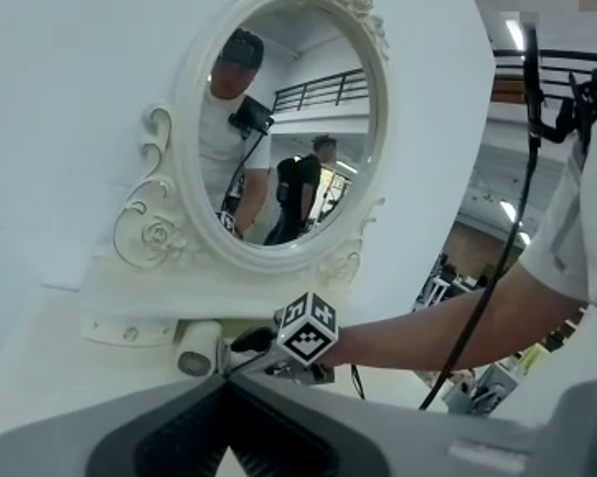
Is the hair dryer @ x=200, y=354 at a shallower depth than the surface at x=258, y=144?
yes

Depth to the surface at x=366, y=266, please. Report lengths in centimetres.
Approximately 82.6 cm.

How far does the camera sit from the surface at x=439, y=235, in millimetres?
1064 mm.

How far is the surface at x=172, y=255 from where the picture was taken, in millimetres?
It's about 460 mm away.

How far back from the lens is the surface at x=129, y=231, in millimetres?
Somewhere near 392 mm.

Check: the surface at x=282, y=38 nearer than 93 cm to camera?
yes

